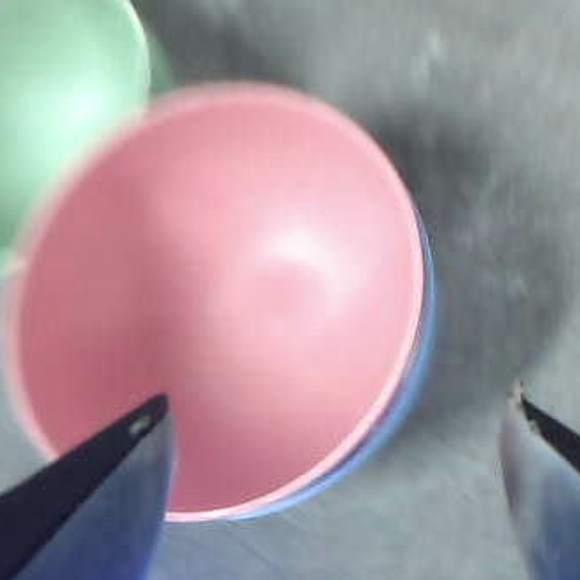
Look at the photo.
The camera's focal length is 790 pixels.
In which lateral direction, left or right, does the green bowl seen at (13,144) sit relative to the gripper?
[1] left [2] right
[1]

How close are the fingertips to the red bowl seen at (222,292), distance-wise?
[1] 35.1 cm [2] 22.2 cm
[2]

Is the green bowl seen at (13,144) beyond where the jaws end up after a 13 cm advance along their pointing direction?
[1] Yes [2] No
[1]

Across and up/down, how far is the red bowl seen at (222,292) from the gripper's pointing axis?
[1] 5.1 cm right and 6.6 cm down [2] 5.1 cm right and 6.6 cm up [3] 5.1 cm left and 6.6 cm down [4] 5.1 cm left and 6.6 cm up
[3]

